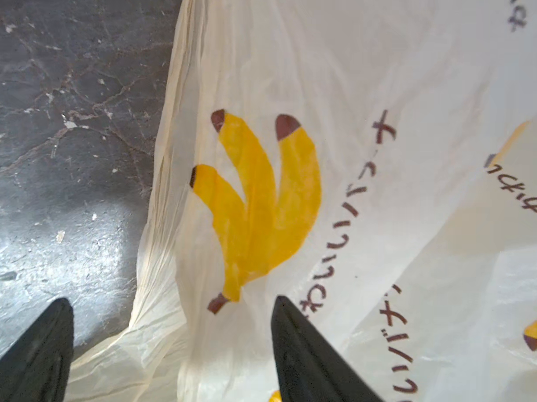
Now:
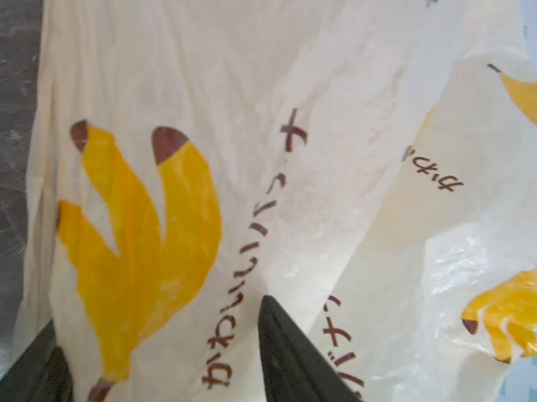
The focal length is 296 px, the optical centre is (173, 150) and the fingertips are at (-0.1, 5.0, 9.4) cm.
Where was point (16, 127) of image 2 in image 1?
[148, 110]
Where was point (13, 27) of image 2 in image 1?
[153, 43]
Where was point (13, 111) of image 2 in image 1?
[147, 99]
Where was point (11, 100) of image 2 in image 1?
[146, 91]
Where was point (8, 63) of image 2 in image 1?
[147, 67]
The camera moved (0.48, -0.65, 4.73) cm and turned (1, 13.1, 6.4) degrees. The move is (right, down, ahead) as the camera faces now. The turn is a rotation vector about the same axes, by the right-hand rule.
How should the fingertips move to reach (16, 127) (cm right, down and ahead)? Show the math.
Same point in image 1: (148, 110)
Lens distortion: small
With the camera's turn undone = (148, 110) rotated by (-1, -13.1, -6.4) degrees = (73, 121)
Shift in x = 73 - 16 = 57 px
Pixels from centre = 73 - 173 = -100 px
Depth = (focal length × move right - pixels from centre × move ahead) / shift = (296 × 0.48 - (-100) × 4.73) / 57 = (142.08 - (-473)) / 57 = 615.08 / 57 = 10.8 cm
Right of the camera = (x - centre x) × depth / focal length = (16 - 173) × 10.8 / 296 = -5.7 cm
Down from the camera = (y - centre y) × depth / focal length = (127 - 150) × 10.8 / 296 = -0.8 cm
Offset = (right, down, depth) - fingertips = (-5.7, -0.8, 10.8) - (-0.1, 5.0, 9.4) = (-5.6, -5.8, 1.4) cm
Would the fingertips close on that exact spot? no
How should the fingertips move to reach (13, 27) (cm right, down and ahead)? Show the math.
Same point in image 1: (153, 43)
Lens distortion: small
With the camera's turn undone = (153, 43) rotated by (-1, -13.1, -6.4) degrees = (71, 51)
Shift in x = 71 - 13 = 58 px
Pixels from centre = 71 - 173 = -102 px
Depth = (focal length × move right - pixels from centre × move ahead) / shift = (296 × 0.48 - (-102) × 4.73) / 58 = (142.08 - (-482.46)) / 58 = 624.54 / 58 = 10.8 cm
Right of the camera ≈ -5.8 cm
Down from the camera ≈ -4.2 cm
Offset = (right, down, depth) - fingertips = (-5.8, -4.2, 10.8) - (-0.1, 5.0, 9.4) = (-5.7, -9.2, 1.4) cm
Would the fingertips close on that exact spot? no
